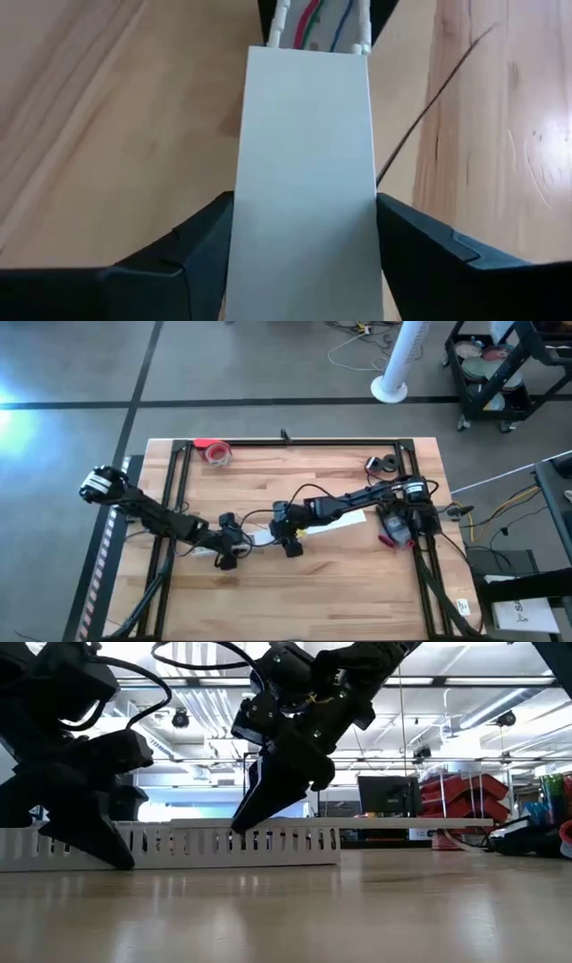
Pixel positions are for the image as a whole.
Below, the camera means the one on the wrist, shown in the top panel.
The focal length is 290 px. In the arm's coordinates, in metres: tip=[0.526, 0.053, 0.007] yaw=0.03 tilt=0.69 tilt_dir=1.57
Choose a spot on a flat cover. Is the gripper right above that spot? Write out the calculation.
Flat cover: pixel (304, 170)
Going straight down, the gripper lands at: (313, 207)
Offset right in the image ≈ -0.006 m
Offset up in the image ≈ 0.008 m
Image right, in the arm's axes = (cos(yaw), sin(yaw)) = (cos(0.03), sin(0.03)) = (1.000, 0.030)
Image up, in the arm's axes = (-sin(yaw), cos(yaw)) = (-0.030, 1.000)
Move = offset right × image right + offset up × image up = -0.006 × (1.000, 0.030) + 0.008 × (-0.030, 1.000) = (-0.006, 0.008) m
Goal = tip + move = (0.526, 0.053) + (-0.006, 0.008) = (0.520, 0.061) m
Distance to move = √((-0.006)² + 0.008²) = 0.010 m
Lined up (within 0.02 m)? 0.010 < 0.02, so yes
